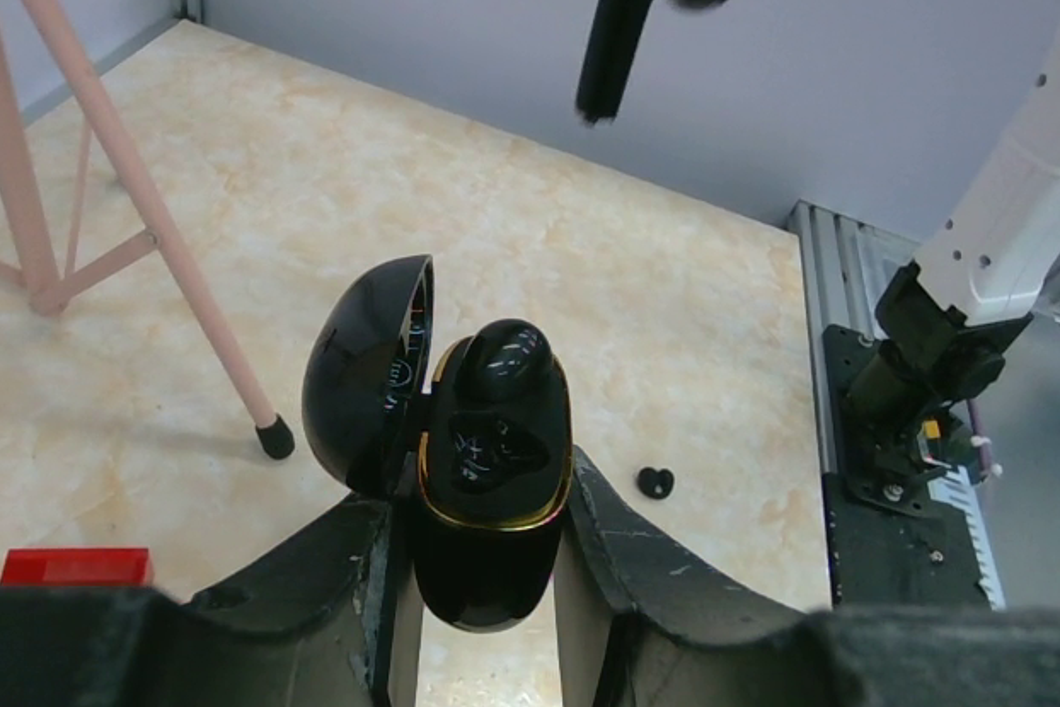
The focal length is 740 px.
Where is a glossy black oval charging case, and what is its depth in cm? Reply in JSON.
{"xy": [481, 428], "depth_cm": 11.1}
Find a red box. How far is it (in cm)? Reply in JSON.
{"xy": [69, 564], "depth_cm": 36.4}
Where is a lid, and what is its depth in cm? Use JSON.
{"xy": [365, 372], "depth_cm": 10.0}
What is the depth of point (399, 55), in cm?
82.9
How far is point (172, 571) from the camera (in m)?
0.402
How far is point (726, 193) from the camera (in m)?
0.854
